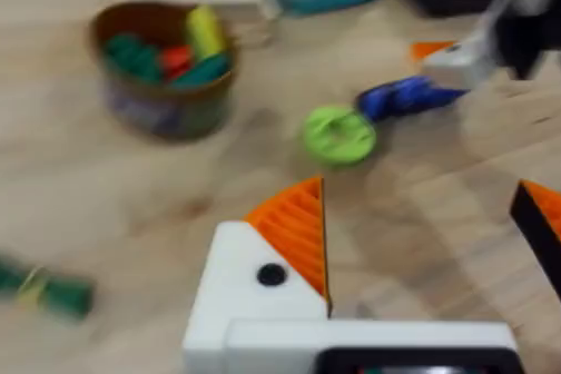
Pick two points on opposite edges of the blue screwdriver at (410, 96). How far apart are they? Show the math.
Actual size ≈ 5.5 cm
Opposite edges: (406, 78), (415, 113)
Size in the image = √((415 - 406)² + (113 - 78)²) = 36 px
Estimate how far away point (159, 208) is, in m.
0.412
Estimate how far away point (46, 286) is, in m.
0.345
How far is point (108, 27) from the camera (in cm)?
41.0
